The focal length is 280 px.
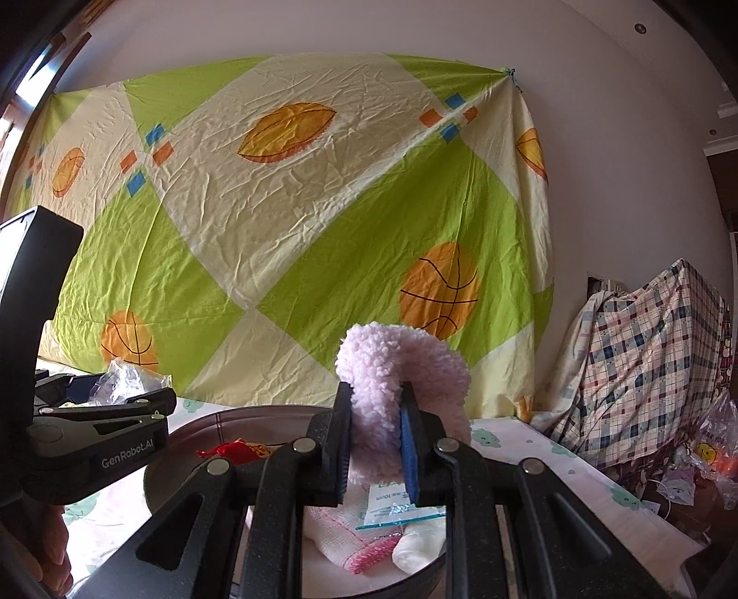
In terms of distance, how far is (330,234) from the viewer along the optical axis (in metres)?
0.40

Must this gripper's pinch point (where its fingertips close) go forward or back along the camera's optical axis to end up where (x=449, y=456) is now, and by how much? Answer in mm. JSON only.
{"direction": "back", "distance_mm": 57}

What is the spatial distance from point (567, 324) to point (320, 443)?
2.012 ft

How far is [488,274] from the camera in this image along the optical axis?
0.45 metres

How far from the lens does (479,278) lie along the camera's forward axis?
451 mm

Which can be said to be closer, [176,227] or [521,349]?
[176,227]

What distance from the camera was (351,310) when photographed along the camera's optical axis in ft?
1.45

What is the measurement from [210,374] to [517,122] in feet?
2.54

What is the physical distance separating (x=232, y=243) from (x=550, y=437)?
68.3 centimetres

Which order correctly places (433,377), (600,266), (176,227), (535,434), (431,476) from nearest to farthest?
(431,476) → (433,377) → (176,227) → (535,434) → (600,266)

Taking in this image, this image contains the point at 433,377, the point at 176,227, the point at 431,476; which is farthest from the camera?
the point at 176,227

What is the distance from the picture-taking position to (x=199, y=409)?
1.270 feet

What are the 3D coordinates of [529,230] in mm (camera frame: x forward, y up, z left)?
(441, 157, -286)

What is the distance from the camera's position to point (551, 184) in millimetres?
467

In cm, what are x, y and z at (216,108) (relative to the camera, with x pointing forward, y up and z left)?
(34.0, 36.8, 27.5)

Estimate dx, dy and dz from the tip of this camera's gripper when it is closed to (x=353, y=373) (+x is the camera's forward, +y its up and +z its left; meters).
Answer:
(-0.009, 0.012, 0.009)

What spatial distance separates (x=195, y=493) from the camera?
52 mm

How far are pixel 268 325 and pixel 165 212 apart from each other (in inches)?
10.38

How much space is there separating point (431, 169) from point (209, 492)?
0.49 metres

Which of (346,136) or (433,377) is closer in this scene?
(433,377)

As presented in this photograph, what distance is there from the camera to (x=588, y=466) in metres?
0.27

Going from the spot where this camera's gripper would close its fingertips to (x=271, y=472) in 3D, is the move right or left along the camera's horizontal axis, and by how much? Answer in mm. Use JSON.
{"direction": "left", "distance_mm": 28}

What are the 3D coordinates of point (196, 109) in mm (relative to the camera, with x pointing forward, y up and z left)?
(333, 374, 316)

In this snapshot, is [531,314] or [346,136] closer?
[346,136]

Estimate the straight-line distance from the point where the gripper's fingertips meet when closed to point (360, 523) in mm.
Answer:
136

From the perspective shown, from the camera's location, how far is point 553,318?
498 mm

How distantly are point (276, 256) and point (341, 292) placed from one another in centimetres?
11.4
